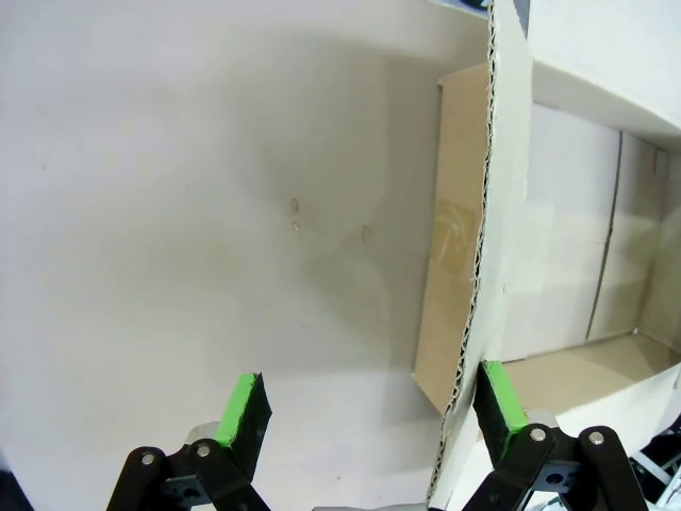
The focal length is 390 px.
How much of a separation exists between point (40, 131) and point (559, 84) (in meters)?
0.368

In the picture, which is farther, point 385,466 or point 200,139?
point 385,466

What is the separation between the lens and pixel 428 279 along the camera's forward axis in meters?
0.304

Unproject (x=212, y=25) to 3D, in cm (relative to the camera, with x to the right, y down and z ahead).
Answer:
(-8.7, -16.1, 21.9)

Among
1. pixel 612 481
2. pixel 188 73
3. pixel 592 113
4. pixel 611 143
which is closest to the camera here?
pixel 612 481

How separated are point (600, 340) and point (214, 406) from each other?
1.428 feet

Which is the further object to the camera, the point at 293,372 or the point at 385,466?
the point at 385,466

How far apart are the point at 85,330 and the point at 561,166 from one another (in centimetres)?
43.3

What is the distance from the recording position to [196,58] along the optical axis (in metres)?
0.223

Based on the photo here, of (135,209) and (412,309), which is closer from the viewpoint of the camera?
(135,209)

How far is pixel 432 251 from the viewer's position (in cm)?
29.9

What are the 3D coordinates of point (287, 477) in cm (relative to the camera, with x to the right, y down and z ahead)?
(-5.1, 21.1, 33.4)

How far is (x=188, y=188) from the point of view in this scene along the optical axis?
0.810 feet

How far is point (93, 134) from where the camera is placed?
0.219m

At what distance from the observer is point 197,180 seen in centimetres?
24.7

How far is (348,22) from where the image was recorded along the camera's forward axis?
240 millimetres

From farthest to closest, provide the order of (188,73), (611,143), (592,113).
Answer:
1. (611,143)
2. (592,113)
3. (188,73)

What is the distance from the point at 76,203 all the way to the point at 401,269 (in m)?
0.252

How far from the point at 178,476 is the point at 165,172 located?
0.681ft

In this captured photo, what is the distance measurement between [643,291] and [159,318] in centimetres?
54.8

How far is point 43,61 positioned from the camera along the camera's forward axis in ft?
0.627

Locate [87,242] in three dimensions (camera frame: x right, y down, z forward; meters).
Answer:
(-0.182, -0.014, 0.237)

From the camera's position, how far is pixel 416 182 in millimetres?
285
